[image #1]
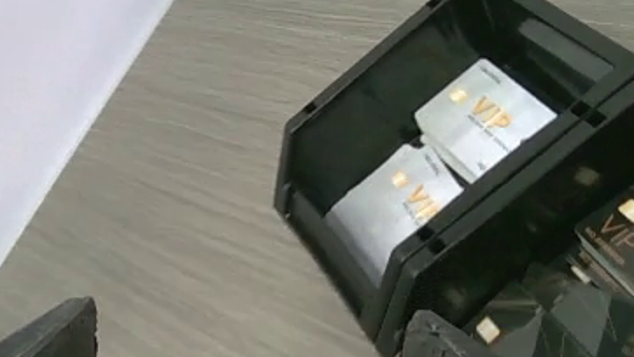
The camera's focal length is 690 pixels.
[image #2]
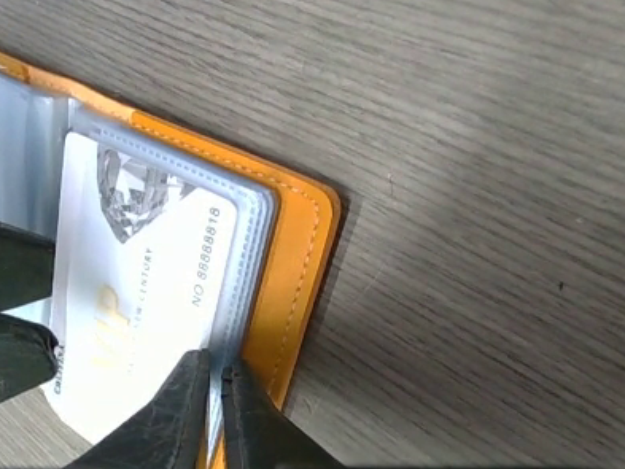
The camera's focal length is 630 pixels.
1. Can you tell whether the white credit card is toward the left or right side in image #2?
left
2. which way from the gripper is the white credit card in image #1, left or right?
right
